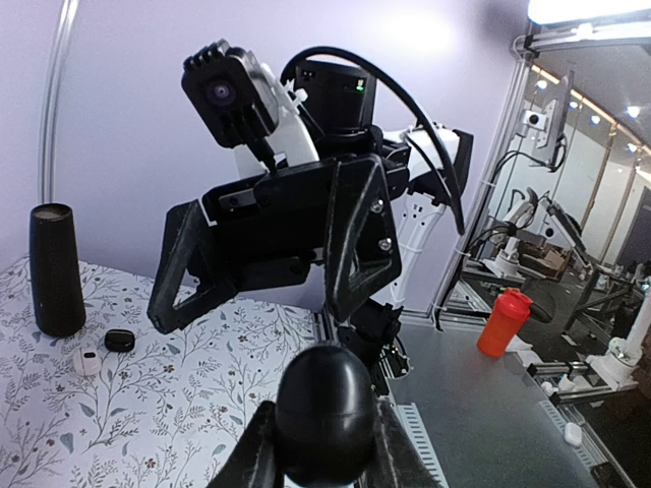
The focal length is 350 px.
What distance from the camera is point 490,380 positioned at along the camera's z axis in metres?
0.662

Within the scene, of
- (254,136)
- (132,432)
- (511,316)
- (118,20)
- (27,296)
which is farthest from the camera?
(511,316)

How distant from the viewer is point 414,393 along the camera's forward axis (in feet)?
1.913

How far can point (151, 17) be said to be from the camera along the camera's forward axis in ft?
1.832

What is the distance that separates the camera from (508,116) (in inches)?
27.21

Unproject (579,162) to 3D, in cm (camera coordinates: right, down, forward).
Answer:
(313.1, -93.9, 335.6)

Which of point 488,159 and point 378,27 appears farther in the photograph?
point 488,159

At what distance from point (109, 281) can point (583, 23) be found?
1.053 m

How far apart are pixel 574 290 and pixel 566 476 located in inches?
164.66

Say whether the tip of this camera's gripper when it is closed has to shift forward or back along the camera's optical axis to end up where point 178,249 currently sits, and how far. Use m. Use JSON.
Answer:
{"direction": "forward", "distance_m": 0.075}

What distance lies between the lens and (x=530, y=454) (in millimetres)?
463

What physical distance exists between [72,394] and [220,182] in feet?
1.631

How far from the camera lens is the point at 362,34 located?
0.616 meters

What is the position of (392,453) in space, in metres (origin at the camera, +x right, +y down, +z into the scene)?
(0.015, 0.047, 0.065)

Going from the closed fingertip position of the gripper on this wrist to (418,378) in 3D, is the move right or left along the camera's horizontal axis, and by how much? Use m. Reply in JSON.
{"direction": "right", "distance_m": 0.190}

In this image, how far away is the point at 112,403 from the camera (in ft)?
1.281

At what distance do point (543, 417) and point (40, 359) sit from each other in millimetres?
945

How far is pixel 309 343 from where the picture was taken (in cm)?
66.4

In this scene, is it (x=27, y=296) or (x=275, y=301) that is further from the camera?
(x=275, y=301)

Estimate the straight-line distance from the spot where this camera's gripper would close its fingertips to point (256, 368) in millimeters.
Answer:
505

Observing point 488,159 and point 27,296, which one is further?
point 488,159

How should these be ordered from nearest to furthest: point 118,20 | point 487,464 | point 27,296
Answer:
point 487,464
point 27,296
point 118,20

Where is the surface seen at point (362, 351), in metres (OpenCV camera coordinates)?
(0.073, 0.201, 0.598)

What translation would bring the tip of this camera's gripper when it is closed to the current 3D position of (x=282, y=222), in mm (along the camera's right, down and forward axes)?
(-24, -62, 109)

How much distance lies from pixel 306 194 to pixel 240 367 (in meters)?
0.456

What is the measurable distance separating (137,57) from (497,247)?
1432 millimetres

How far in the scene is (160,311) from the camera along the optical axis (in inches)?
5.71
